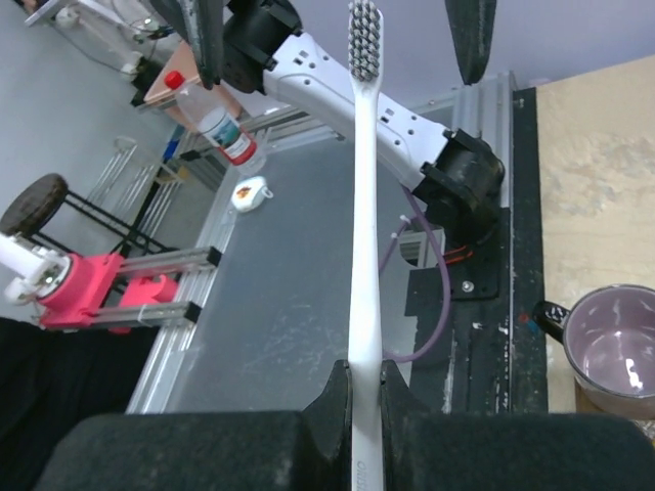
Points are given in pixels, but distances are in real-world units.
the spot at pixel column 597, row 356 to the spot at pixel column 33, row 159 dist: 2563 millimetres
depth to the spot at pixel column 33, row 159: 2275 millimetres
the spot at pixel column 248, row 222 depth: 847 millimetres
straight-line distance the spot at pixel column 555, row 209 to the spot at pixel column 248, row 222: 536 millimetres
